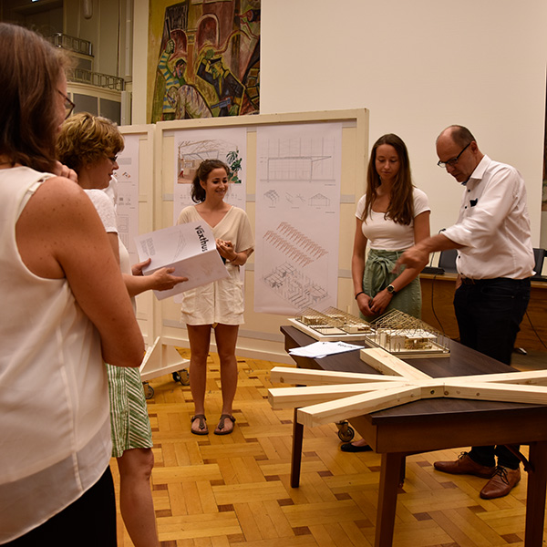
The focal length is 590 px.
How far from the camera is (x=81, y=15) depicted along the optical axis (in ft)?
38.5

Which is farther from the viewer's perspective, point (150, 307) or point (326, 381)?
point (150, 307)

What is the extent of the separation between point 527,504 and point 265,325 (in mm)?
3231

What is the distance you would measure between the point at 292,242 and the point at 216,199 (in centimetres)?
125

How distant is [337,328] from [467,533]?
1030 millimetres

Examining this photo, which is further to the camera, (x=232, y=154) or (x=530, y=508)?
(x=232, y=154)

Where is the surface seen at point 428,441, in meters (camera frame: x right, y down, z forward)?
(0.45, 0.49, 1.72)

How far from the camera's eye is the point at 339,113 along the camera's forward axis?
4.56 metres

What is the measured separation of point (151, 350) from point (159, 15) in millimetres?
7784

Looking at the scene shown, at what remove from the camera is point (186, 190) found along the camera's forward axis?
5.18 meters

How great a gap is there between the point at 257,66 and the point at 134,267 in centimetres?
770

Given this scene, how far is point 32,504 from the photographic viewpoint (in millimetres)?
1023

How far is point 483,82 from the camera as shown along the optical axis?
23.3 feet

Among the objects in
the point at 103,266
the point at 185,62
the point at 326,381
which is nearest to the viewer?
the point at 103,266

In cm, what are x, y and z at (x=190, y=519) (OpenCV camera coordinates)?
(-37, 108, 260)

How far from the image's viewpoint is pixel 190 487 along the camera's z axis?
292 cm

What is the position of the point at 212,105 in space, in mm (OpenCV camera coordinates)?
(-1038, -2880, 10102)

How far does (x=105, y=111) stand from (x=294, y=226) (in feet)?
25.4

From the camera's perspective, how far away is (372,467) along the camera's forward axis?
3186 mm

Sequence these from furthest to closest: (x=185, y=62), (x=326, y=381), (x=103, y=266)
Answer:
(x=185, y=62)
(x=326, y=381)
(x=103, y=266)

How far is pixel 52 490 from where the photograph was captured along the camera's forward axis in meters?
1.04

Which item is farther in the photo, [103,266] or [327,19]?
[327,19]

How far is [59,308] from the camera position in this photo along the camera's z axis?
1011mm
